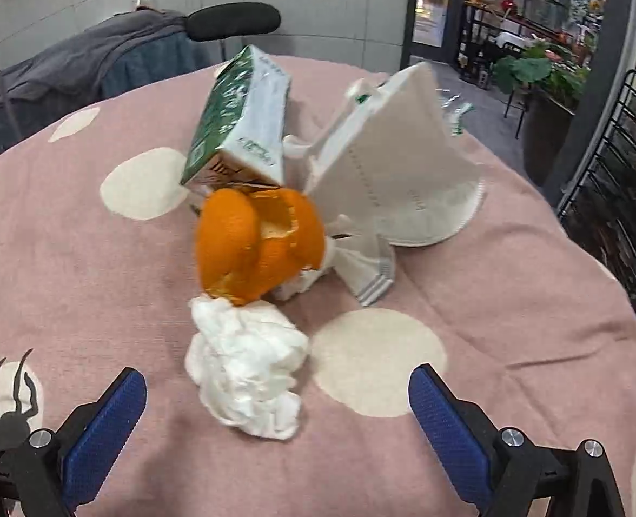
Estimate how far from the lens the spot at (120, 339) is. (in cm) About 13.8 cm from the camera.
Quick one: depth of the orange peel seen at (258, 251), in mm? That's 140 mm.
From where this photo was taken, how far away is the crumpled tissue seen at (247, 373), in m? Roughly 0.118 m.
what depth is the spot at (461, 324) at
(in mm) It's 158 mm away.
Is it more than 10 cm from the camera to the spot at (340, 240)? Yes.
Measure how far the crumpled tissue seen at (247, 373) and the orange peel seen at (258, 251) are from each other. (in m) About 0.051 m apart.
